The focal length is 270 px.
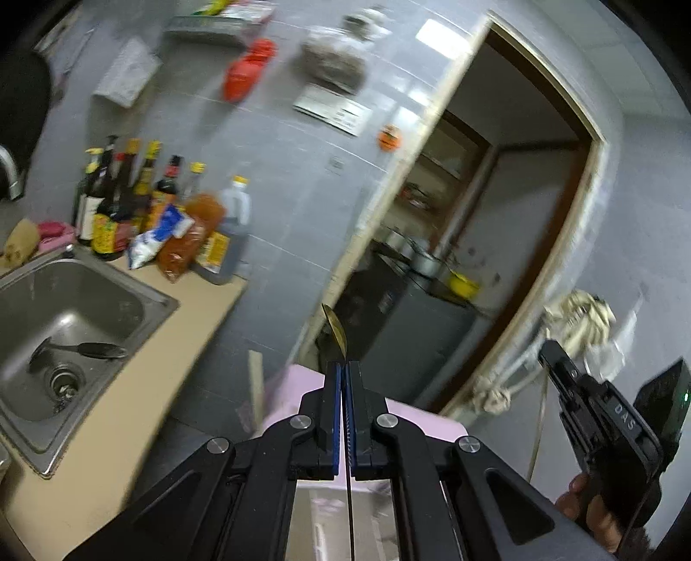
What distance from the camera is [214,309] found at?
1.648 feet

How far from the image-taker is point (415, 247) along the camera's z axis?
1449mm

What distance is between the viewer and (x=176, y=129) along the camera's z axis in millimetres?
493

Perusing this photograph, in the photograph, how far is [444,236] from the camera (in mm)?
1885

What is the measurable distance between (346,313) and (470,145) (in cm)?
165.3

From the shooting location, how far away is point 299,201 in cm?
61.9

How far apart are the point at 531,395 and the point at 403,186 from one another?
5.435ft

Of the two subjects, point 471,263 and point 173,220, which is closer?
point 173,220

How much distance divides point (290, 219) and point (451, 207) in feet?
5.316

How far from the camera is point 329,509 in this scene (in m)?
0.168

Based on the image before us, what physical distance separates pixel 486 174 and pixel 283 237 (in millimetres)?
1783

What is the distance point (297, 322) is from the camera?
75.4cm

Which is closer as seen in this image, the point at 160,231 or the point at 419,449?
the point at 419,449

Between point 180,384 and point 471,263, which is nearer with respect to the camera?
point 180,384

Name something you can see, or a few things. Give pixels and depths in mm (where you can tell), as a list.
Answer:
- thin metal spoon [336,330]
- mop [579,319]
- steel sink [143,298]: 400 mm
- beige counter [143,389]: 262 mm
- black-handled utensil [87,350]

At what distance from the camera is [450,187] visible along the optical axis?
6.103 feet

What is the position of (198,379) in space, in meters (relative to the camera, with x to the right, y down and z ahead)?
(-0.499, 0.277, 0.807)

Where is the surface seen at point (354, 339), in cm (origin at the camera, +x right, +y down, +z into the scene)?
(7.0, 21.2, 143.4)
